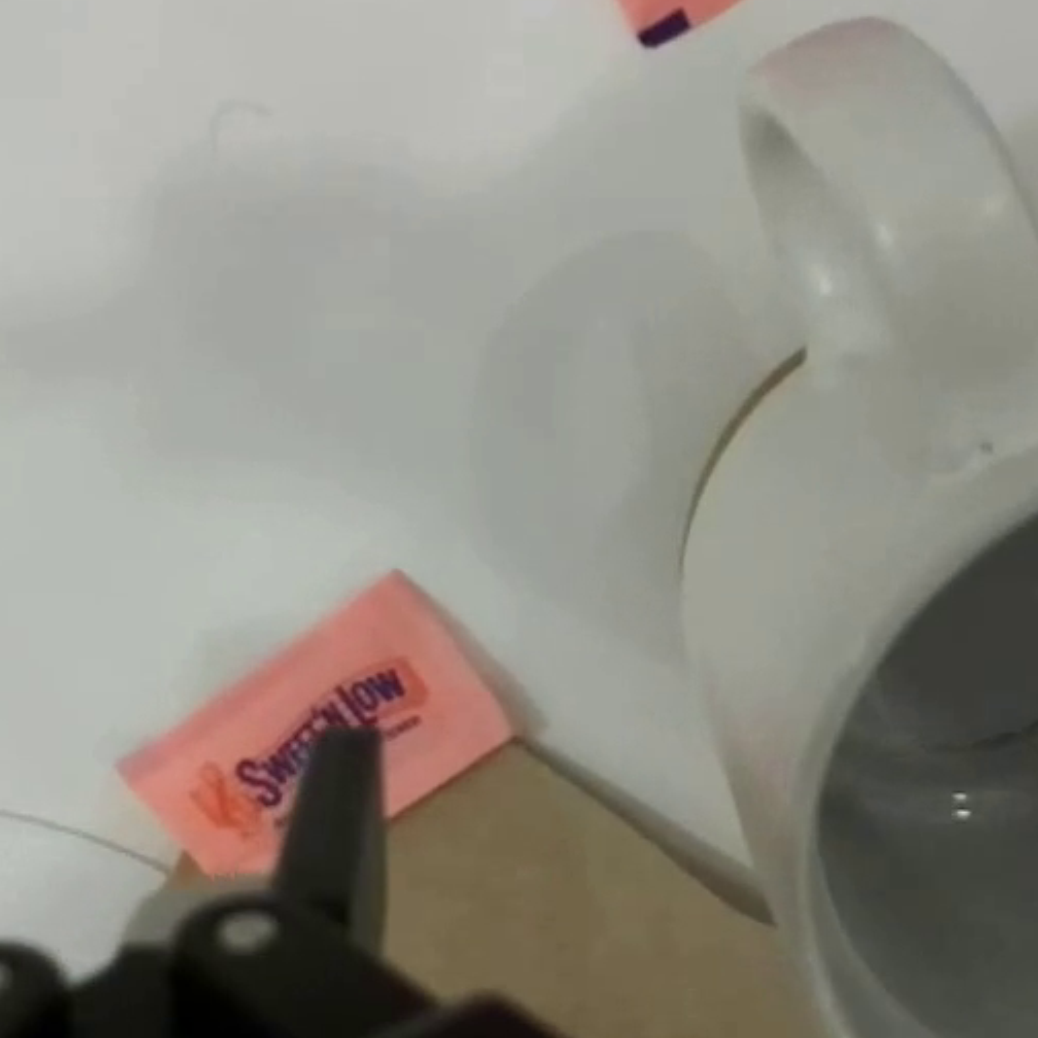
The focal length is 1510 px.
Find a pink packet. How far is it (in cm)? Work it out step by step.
Location: (367, 674)
Opposite edges: (182, 843), (461, 648)
Size in pixels = sqrt((461 - 182)^2 + (843 - 648)^2) = 340 px
Physical size: about 6.1 cm
Depth = focal length * physical size / size in pixels = 1510 * 6.1 / 340 = 27.1 cm
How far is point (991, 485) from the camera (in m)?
0.145
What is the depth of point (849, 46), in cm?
15.2
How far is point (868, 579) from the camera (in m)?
0.153
